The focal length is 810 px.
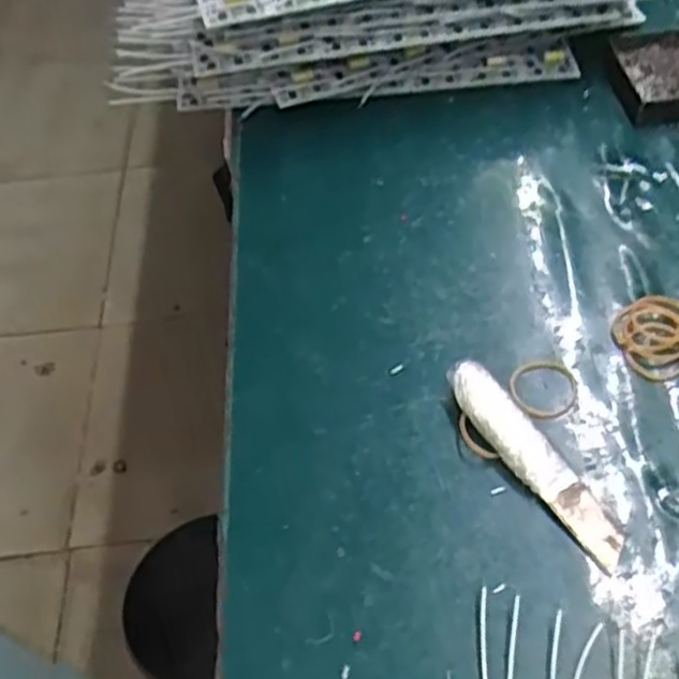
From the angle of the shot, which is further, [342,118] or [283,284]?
[342,118]

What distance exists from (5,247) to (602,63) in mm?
1201

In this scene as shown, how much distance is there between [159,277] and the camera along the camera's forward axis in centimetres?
142.5

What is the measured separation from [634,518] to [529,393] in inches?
2.79

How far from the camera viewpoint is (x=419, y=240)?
41.1 centimetres

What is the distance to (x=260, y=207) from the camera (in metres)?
0.446

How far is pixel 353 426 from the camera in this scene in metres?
0.347

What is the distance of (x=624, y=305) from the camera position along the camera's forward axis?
1.224 feet

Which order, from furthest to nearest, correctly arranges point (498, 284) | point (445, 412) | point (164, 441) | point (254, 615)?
1. point (164, 441)
2. point (498, 284)
3. point (445, 412)
4. point (254, 615)

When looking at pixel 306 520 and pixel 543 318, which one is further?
pixel 543 318

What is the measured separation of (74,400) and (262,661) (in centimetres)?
115.1

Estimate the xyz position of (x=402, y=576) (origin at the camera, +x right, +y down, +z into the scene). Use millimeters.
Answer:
(24, 90, 302)

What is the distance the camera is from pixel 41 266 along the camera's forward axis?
145.2 centimetres

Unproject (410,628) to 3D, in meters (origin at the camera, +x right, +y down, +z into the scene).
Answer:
(0.026, 0.105, 0.288)

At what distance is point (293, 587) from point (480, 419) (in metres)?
0.101

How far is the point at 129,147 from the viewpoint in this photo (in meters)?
1.480

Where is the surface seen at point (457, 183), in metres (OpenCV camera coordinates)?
(0.063, -0.083, 0.433)

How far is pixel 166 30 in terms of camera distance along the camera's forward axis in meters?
0.461

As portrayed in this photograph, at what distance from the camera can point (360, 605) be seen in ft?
0.973

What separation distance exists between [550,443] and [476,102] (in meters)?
0.237

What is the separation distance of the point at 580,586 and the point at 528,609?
0.022 m

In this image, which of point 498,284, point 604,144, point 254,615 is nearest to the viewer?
point 254,615

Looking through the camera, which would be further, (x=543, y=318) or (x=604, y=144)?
(x=604, y=144)
